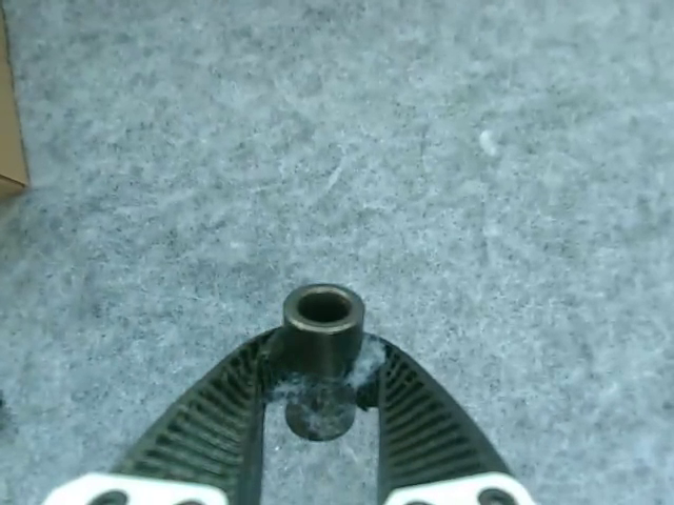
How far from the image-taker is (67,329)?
17.7 cm

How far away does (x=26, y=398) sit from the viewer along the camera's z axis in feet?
0.57

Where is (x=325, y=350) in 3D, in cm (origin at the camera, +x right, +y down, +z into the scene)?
(-0.5, 2.1, 10.4)

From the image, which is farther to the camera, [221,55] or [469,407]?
[221,55]

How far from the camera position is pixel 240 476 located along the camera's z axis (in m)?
0.08

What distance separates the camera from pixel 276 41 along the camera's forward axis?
0.591 feet

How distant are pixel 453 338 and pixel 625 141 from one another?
3.30 inches

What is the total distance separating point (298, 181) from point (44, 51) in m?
0.13

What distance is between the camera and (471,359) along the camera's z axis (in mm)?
151

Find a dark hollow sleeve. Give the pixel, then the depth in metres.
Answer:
(321, 328), 0.101 metres

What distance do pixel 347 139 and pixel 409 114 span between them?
0.077ft

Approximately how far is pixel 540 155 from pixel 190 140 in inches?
4.96

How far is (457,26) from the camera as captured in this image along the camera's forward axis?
16.8 centimetres

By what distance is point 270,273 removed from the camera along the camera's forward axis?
0.17 m

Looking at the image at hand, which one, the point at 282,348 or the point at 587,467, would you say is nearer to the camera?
the point at 282,348

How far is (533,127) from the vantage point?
0.520ft

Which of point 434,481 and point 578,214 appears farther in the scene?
point 578,214

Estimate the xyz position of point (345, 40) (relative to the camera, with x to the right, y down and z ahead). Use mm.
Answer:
(-1, -78, 175)
